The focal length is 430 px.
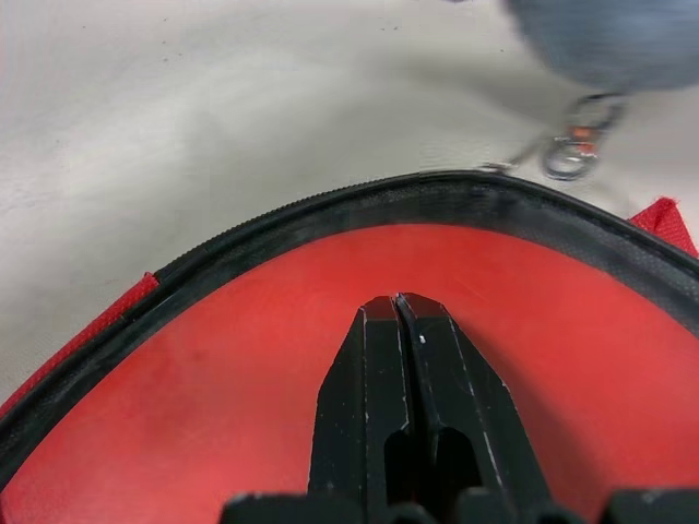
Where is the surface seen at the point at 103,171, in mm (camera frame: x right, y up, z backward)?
(-97, 36, -173)

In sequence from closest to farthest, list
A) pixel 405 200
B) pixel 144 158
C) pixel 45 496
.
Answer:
pixel 45 496 → pixel 405 200 → pixel 144 158

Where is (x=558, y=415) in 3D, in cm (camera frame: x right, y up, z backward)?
(4.6, -3.3, -9.3)

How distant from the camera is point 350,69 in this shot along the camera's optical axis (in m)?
0.194

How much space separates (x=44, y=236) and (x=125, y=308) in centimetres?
7.1

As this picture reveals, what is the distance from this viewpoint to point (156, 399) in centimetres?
10.2

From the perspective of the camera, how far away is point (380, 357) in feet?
0.238

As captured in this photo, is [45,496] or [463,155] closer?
[45,496]

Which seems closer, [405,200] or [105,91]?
[405,200]

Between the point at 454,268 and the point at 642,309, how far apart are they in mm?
46

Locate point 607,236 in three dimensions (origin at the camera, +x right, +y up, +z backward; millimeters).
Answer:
(70, 7, -114)

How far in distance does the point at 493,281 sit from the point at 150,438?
0.296 feet

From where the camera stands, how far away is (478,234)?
0.118 m

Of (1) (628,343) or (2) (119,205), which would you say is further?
(2) (119,205)

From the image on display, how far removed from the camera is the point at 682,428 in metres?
0.091

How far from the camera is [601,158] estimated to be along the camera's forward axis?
0.471 feet

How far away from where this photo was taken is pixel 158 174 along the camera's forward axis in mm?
169

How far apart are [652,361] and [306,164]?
123 millimetres

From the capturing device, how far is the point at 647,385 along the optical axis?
9.6 cm

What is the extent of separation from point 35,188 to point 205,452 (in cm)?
13.9

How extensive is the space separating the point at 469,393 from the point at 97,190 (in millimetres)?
161

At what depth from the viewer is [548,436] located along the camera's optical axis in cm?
9.2

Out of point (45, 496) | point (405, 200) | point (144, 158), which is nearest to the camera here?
point (45, 496)
